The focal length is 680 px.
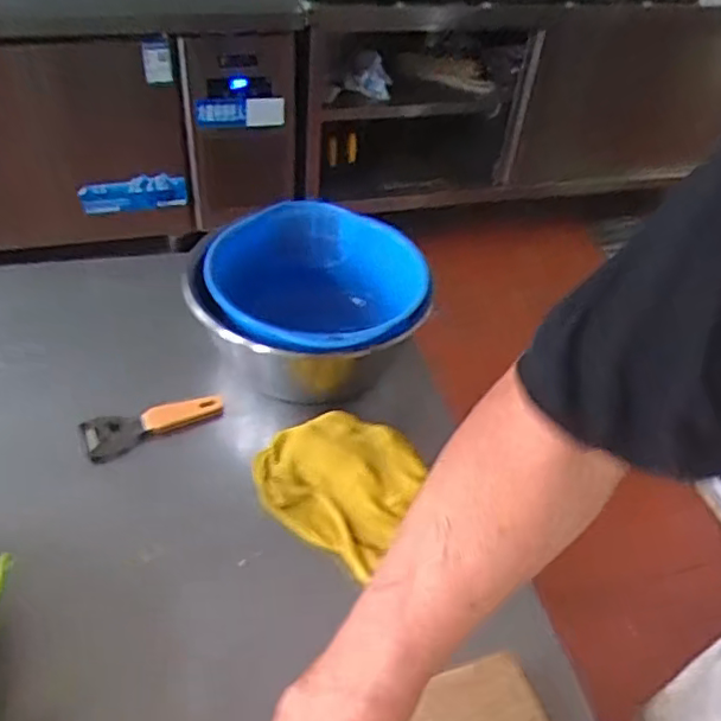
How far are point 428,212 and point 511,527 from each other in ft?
7.496

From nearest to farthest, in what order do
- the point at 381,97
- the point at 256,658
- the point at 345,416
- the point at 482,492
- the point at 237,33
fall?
the point at 482,492 < the point at 256,658 < the point at 345,416 < the point at 237,33 < the point at 381,97

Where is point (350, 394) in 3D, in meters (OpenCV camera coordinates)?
(-0.012, 0.039, 0.799)

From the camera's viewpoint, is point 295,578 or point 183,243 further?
point 183,243

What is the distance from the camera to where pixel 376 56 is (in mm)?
2391

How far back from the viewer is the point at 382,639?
0.355m

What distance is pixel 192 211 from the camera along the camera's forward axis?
240.8 cm

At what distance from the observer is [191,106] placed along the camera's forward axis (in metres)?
2.175

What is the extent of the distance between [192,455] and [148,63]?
1.828 metres

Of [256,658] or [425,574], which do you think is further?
[256,658]

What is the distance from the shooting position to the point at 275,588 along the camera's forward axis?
24.09 inches

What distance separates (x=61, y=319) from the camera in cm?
85.2

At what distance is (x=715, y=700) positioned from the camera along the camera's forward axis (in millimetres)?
509

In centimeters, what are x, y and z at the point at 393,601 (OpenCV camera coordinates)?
(1.7, 12.7, 36.1)

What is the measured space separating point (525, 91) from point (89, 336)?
1697 millimetres

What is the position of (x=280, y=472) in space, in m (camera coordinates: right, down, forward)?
(-0.078, 0.110, 0.670)

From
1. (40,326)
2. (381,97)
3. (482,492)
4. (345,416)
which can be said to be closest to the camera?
(482,492)

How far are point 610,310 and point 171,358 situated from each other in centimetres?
63.1

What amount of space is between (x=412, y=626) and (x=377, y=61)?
2.379 meters

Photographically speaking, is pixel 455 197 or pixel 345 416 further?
pixel 455 197

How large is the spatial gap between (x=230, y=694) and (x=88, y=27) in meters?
2.126

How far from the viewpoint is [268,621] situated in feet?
1.986

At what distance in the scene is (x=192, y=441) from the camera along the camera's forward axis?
0.749 meters
